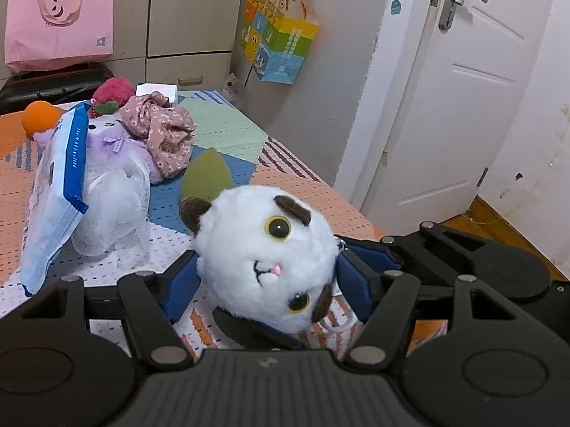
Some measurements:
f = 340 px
Operator: In a horizontally flipped copy of this photo, which side would the cat plush at <262, 257> be on compared with the wipes pack at <58, 188>, right or left?
Robot: left
Operator: Excluding the object nearer the left edge of the view, which one remains, the cat plush at <262, 257> or the wipes pack at <58, 188>?
Robot: the cat plush
